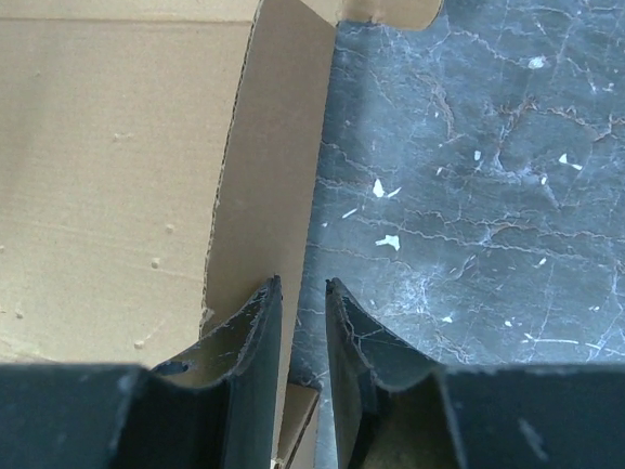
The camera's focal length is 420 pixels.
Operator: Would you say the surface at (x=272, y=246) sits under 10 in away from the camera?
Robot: Yes
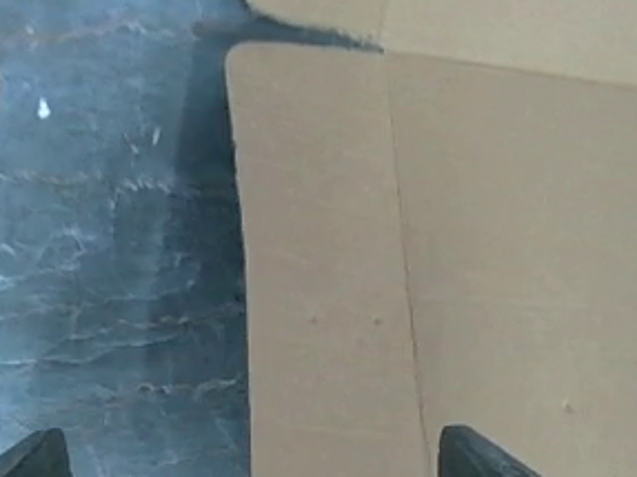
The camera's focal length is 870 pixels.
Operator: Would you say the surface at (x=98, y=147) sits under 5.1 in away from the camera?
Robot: No
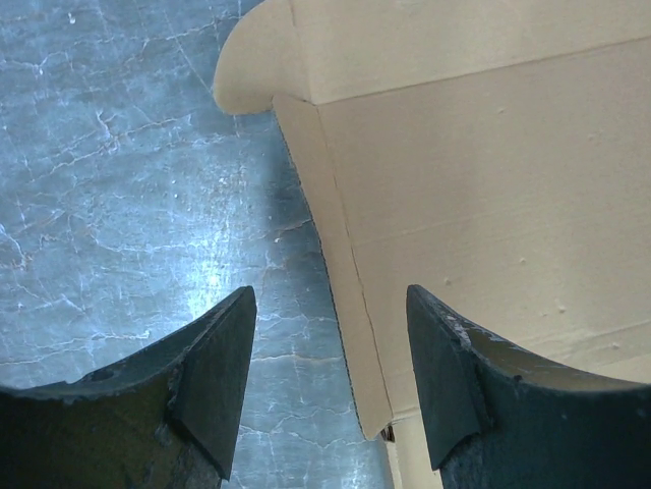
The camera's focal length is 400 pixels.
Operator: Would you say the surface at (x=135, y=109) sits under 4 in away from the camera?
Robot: No
